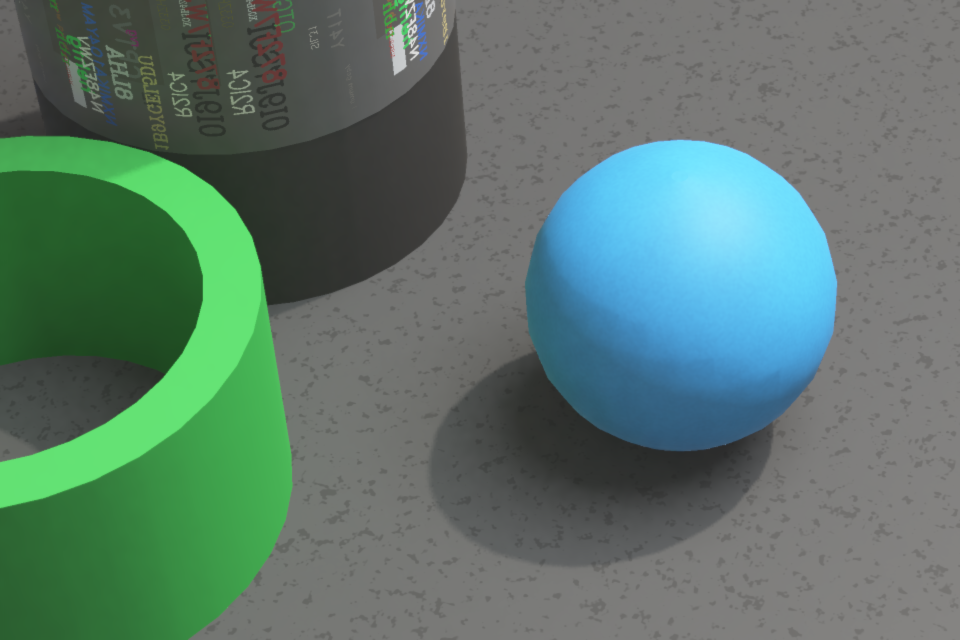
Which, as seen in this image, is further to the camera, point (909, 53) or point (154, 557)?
point (909, 53)

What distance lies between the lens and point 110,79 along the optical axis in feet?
1.47

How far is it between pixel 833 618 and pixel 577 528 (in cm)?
5.0

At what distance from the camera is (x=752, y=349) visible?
0.41 metres

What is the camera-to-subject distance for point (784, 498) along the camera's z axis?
43.6 cm

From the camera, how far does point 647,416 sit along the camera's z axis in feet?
1.37

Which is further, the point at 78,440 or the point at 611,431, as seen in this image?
the point at 611,431

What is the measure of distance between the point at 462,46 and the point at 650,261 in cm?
14.8

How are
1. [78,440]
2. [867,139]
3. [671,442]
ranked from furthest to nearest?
1. [867,139]
2. [671,442]
3. [78,440]

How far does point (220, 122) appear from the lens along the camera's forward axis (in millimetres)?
450

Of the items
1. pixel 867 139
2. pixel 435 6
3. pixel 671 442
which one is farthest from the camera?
pixel 867 139

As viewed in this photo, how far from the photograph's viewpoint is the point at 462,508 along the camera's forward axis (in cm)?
43.9

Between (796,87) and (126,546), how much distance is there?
0.663 feet

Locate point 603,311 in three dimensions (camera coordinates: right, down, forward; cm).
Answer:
(2.1, -0.1, 41.2)

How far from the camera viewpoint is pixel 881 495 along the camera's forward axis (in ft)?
1.43

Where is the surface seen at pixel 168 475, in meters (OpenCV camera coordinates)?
(-0.052, 0.026, 0.394)

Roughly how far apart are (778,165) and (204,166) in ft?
0.41

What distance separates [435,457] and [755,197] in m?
0.08

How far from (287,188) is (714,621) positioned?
0.396 ft

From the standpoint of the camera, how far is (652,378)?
41.2cm

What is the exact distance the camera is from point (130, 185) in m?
0.44

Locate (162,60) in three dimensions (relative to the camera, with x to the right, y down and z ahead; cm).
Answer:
(-5.9, -4.8, 44.1)

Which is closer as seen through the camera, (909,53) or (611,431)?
(611,431)
